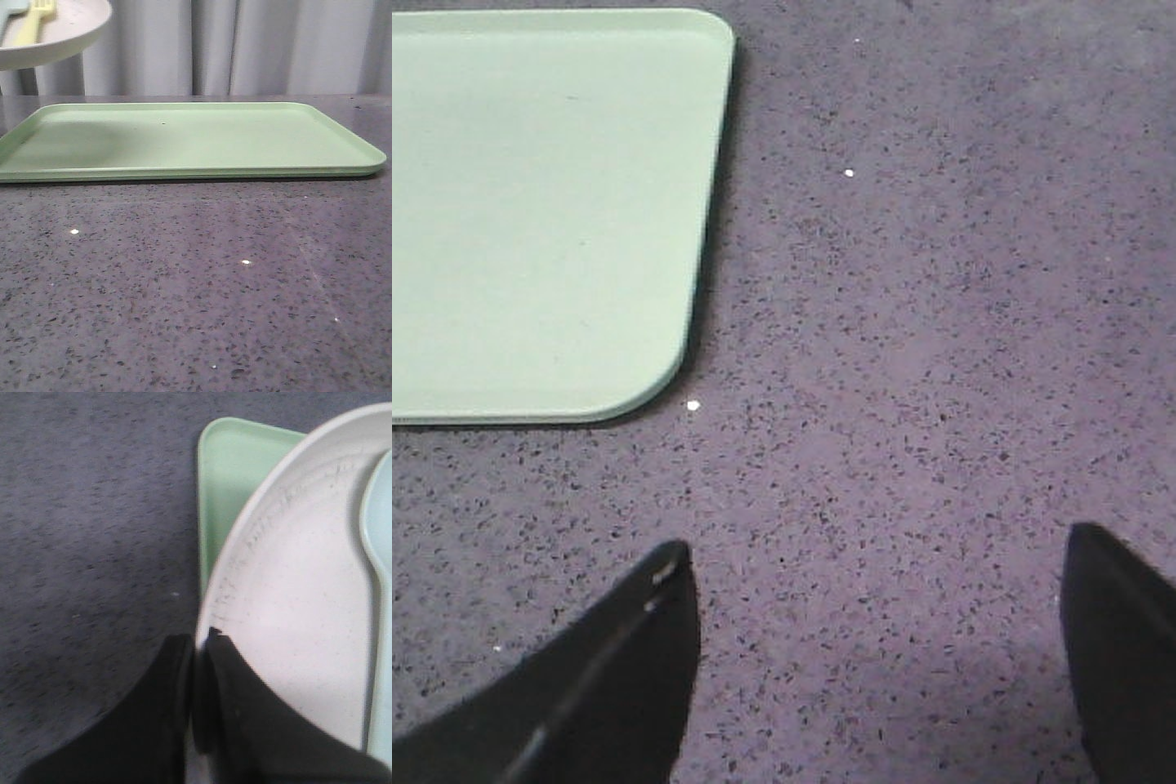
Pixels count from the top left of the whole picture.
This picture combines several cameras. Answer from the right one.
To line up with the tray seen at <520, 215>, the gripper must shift left.
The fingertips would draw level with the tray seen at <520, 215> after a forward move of 266 millimeters.
